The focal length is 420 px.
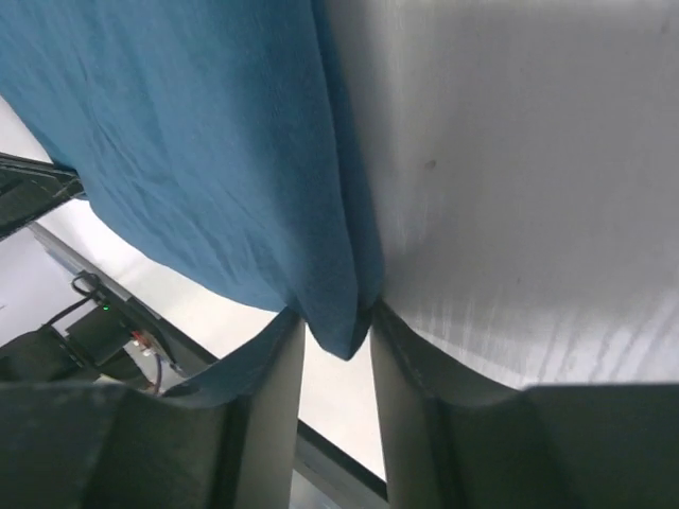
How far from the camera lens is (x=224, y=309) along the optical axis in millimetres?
271

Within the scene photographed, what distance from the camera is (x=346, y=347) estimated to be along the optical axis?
0.137m

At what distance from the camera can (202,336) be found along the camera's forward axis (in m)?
0.348

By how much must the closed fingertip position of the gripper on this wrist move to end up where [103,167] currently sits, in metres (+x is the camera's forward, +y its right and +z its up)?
(0.042, -0.106, 0.058)

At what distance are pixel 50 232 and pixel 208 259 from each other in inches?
21.43

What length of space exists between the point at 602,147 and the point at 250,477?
0.286 ft

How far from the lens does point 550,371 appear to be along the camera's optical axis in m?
0.122

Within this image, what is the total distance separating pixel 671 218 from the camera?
0.261ft

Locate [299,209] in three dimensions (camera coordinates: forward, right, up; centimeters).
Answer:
(10.4, -0.9, 1.2)

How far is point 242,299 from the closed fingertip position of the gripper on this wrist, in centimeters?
3.8

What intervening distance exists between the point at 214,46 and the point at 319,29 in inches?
0.86

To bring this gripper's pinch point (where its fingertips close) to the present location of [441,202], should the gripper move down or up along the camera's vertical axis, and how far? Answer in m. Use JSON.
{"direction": "up", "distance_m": 0.032}

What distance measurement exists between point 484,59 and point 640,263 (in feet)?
0.180

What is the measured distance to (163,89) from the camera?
114mm

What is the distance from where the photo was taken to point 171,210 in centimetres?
16.3

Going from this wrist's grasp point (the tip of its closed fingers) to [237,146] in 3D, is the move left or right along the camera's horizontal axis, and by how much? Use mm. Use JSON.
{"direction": "left", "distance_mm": 23}

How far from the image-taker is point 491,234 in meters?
0.108

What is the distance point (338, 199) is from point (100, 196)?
178 millimetres

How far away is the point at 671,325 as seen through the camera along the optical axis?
3.63 inches

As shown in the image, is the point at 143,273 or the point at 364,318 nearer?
the point at 364,318

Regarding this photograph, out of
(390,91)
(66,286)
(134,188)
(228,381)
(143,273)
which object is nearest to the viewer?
(228,381)

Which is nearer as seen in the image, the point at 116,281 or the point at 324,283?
the point at 324,283

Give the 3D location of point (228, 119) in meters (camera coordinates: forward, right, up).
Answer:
(0.096, -0.025, 0.032)

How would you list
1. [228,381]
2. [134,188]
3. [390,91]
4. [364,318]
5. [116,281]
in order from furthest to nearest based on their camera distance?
1. [116,281]
2. [134,188]
3. [364,318]
4. [390,91]
5. [228,381]

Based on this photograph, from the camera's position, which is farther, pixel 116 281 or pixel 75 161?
pixel 116 281

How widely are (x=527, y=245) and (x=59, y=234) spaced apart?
0.577m

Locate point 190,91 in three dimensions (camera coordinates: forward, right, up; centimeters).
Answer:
(10.2, -3.6, 4.1)
